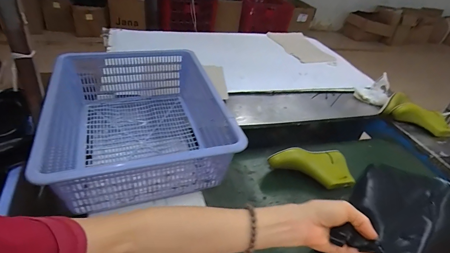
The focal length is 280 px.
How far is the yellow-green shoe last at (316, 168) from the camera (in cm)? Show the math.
Opposite edges: (269, 165), (349, 170)
Real size: about 21.5 cm
Size in the image = sqrt((349 - 269)^2 + (170 - 165)^2) = 80 px
Distance = focal length * real size / size in the image = 280 * 21.5 / 80 = 75.2 cm
